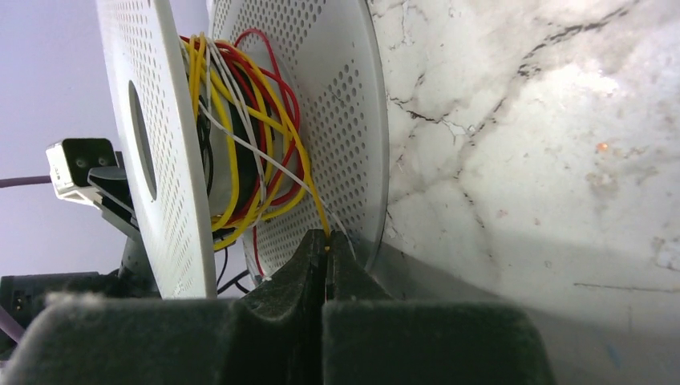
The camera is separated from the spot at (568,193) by 6.1 centimeters.
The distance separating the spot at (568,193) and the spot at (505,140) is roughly 1.6 centimeters.
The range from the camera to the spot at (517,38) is 6.5 centimeters.
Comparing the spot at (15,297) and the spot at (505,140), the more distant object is the spot at (15,297).
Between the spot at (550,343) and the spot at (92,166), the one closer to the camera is the spot at (550,343).
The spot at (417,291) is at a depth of 11.5 centimeters.
